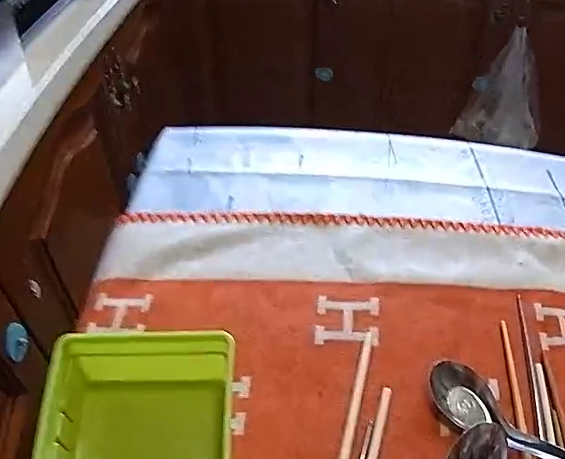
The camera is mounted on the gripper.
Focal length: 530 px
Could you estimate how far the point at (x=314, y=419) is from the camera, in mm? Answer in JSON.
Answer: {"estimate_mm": 318}
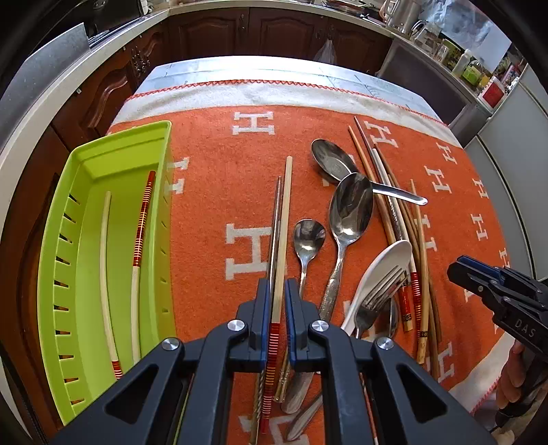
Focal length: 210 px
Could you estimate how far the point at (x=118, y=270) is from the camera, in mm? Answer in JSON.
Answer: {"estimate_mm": 137}
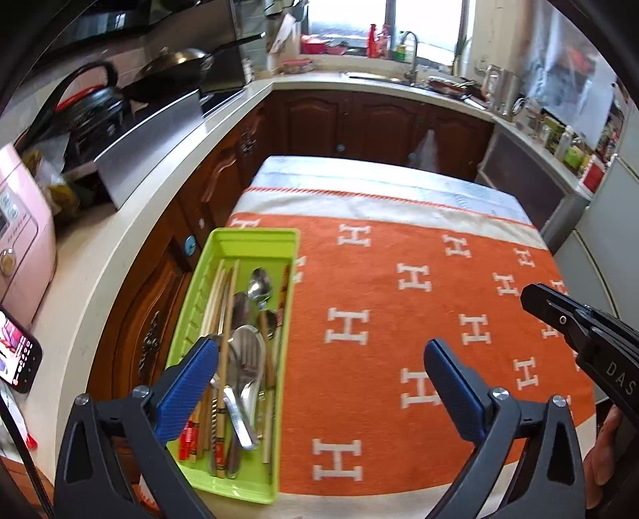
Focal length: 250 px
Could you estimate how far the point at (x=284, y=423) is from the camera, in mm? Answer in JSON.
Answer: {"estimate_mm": 207}
